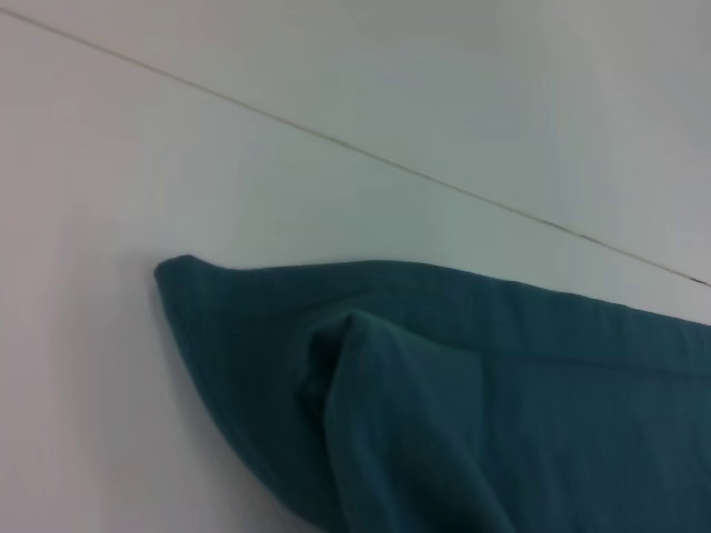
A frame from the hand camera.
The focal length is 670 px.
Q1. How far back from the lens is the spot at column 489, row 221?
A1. 35.4 cm from the camera.

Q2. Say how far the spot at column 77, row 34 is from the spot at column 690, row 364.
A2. 35.3 cm or so.

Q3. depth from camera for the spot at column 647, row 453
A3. 32.3 cm or so.

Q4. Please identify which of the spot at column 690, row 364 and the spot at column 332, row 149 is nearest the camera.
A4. The spot at column 332, row 149, it seems.

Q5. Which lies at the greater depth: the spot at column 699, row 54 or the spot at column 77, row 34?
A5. The spot at column 699, row 54.

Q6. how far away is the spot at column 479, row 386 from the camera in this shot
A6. 28.5 cm.

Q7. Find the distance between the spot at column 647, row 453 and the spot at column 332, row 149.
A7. Approximately 20.6 cm.

